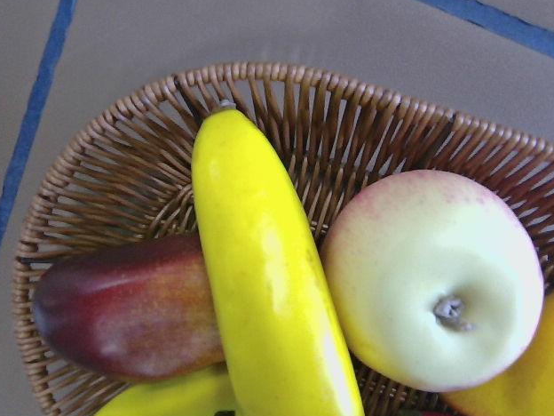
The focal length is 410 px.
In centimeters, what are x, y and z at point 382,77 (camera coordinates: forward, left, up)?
(19.5, -5.0, 6.2)

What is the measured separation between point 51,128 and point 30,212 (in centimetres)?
6.1

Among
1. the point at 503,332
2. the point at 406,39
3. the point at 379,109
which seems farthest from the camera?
the point at 406,39

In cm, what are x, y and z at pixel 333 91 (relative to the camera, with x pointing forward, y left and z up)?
(15.8, -2.2, 4.5)

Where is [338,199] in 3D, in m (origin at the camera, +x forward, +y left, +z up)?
(0.198, -0.030, 0.004)

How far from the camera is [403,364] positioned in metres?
0.136

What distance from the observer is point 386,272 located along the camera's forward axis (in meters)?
0.134

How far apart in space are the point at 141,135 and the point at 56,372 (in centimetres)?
12.7

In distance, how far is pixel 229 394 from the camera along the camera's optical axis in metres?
0.167

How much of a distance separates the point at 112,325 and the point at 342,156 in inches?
4.80

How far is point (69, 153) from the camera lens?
0.176m

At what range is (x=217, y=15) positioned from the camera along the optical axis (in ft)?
0.662

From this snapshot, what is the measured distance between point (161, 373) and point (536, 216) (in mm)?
171

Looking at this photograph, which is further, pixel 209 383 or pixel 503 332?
pixel 209 383

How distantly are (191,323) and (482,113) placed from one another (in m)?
0.161

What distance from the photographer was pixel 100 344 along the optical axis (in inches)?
6.52

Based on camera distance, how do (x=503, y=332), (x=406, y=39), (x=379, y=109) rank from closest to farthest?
1. (x=503, y=332)
2. (x=379, y=109)
3. (x=406, y=39)

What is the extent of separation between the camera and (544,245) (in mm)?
184

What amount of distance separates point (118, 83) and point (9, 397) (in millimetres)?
207

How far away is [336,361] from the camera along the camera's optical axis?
0.132m

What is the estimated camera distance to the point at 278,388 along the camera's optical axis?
130 mm

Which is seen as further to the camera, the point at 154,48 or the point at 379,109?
the point at 154,48
